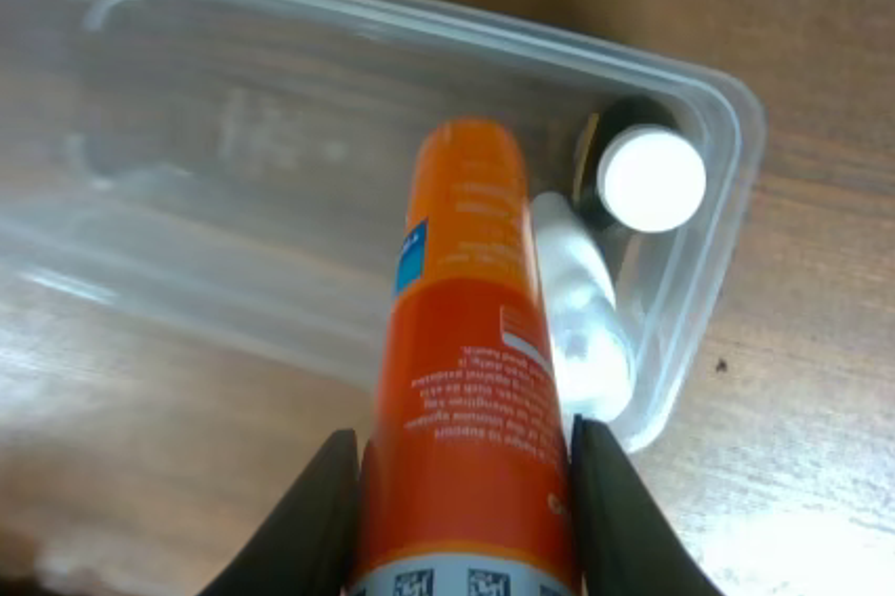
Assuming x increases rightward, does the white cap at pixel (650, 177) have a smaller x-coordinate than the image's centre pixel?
No
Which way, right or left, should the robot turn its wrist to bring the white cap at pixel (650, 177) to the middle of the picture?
Right
